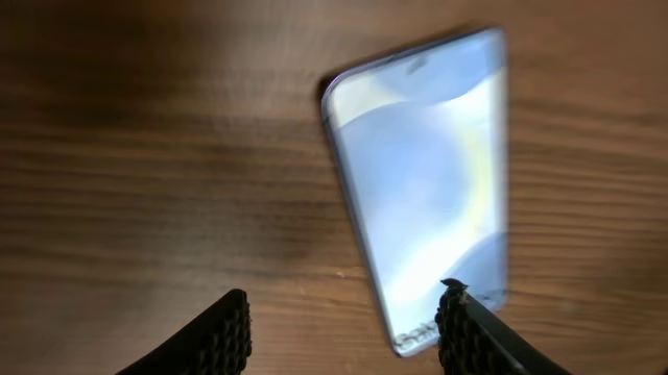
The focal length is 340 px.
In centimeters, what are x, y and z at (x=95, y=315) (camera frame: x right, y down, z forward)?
(-9.3, 4.9, 13.0)

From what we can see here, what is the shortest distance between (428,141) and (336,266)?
7.1 cm

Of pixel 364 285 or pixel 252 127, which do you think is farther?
pixel 364 285

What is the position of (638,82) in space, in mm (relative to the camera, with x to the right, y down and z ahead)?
(164, -57, 182)

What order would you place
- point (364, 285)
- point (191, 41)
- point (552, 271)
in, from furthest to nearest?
point (552, 271), point (364, 285), point (191, 41)

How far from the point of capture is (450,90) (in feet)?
0.437

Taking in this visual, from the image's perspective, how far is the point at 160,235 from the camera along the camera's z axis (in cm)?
12.7

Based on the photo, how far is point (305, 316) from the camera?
6.51 inches

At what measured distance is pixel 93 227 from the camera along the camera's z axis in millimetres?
118

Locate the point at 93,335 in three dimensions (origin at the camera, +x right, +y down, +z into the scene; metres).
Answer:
(-0.096, 0.059, 0.133)

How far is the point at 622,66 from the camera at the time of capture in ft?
0.569

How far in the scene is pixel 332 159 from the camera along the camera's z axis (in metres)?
0.138

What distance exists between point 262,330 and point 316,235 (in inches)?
2.15

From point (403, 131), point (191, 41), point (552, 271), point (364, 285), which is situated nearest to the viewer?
point (191, 41)

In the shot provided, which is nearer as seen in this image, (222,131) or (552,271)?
(222,131)

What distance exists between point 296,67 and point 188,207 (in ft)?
0.214

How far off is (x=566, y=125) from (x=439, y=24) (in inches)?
3.80

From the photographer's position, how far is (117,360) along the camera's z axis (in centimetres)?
14.1

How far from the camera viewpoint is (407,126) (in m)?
0.134

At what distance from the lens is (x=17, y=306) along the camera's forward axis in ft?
0.392

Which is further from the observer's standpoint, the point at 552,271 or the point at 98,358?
the point at 552,271

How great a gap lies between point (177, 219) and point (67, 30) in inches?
2.63

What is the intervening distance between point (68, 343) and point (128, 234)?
53 mm
